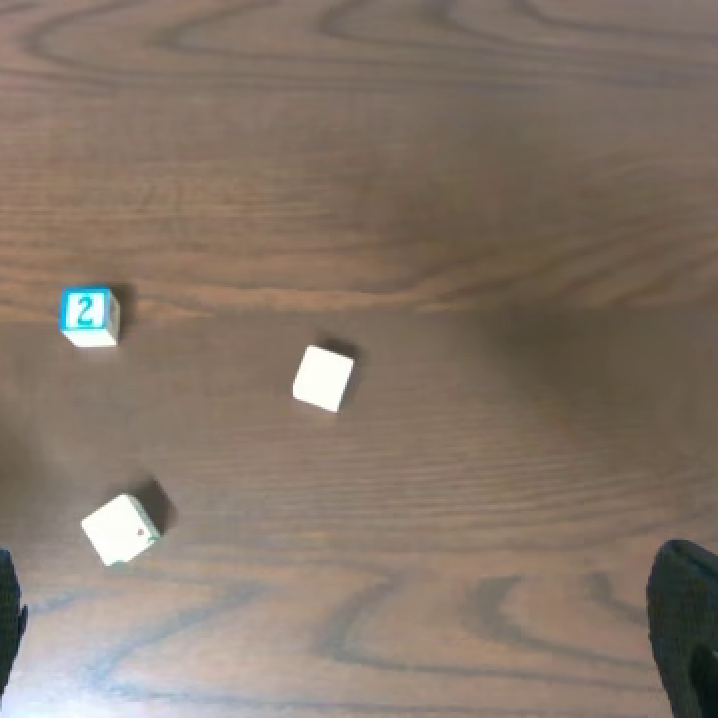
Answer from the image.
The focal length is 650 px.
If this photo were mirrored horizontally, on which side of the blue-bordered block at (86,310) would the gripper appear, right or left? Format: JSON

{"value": "left"}

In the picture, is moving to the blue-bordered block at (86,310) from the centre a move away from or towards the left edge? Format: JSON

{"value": "towards"}

